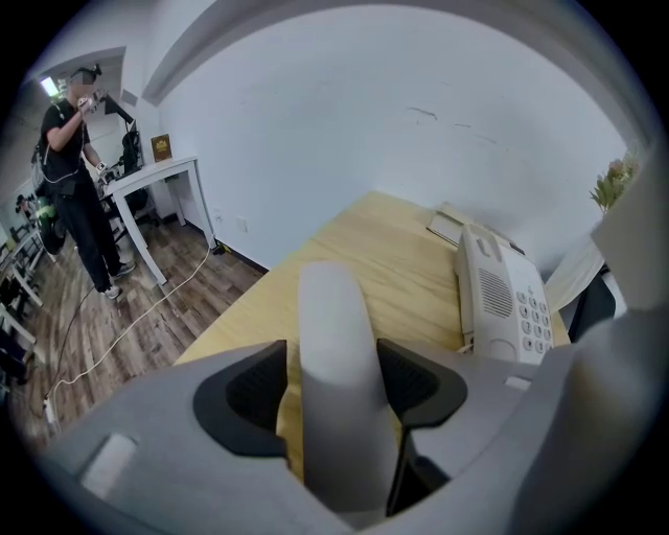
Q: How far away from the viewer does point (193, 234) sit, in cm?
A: 135.4 cm
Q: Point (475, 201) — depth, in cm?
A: 34.4 cm
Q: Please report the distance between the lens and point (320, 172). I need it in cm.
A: 51.4 cm
